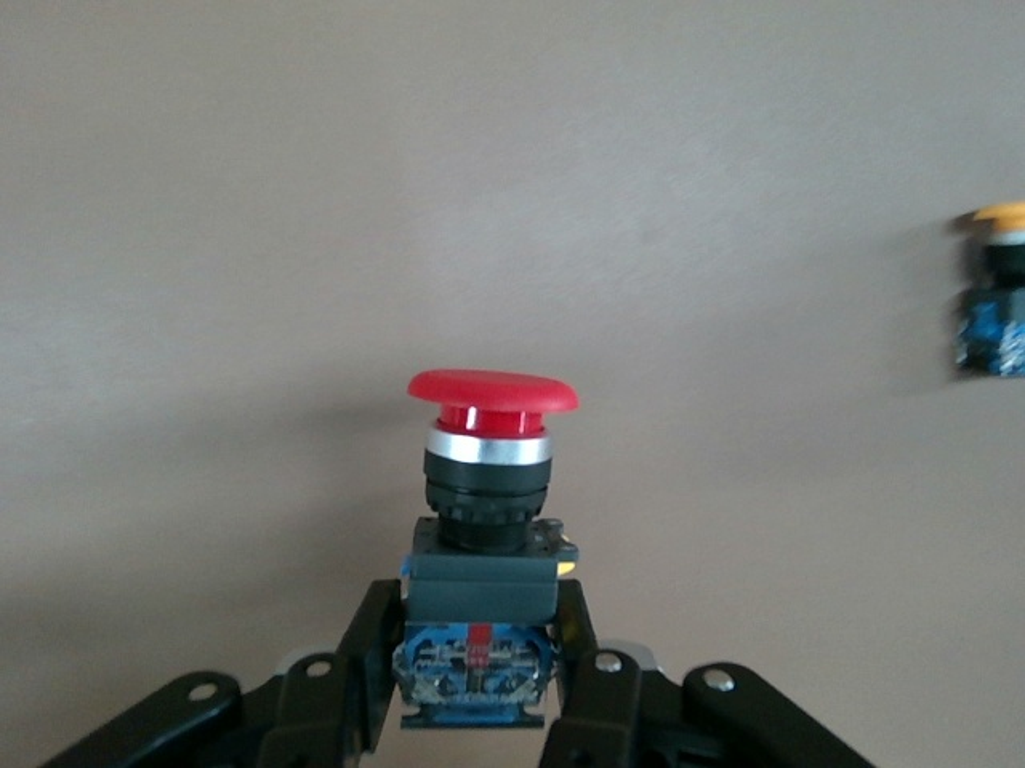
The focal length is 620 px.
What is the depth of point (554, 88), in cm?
27.8
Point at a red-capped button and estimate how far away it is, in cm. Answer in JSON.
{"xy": [486, 404], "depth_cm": 13.0}
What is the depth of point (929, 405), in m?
0.30
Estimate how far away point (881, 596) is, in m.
0.32
